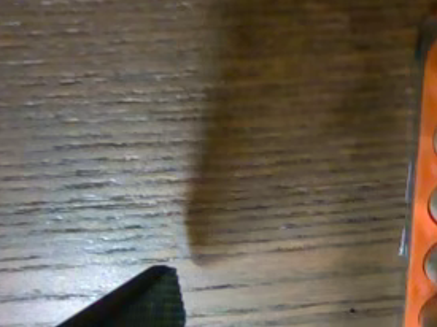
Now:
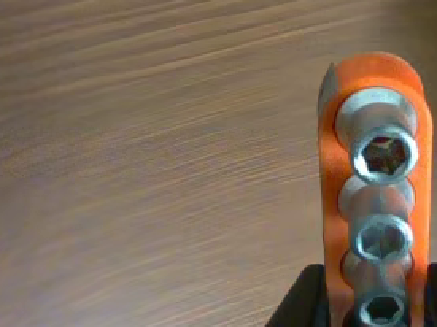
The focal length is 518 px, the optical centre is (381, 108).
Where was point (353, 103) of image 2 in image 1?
moved
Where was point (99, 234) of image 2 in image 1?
out of view
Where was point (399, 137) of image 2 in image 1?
moved
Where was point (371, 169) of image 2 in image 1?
moved
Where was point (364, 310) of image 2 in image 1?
moved
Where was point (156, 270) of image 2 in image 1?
out of view
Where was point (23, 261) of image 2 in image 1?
out of view
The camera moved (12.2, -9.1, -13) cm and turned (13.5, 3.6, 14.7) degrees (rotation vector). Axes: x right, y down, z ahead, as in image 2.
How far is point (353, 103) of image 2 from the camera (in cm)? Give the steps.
Match in image 1: it moved, so can't triangulate
Depth ≈ 8.0 cm
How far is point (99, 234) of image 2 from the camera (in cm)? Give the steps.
Match in image 1: out of view, so can't triangulate
Depth ≈ 21.4 cm
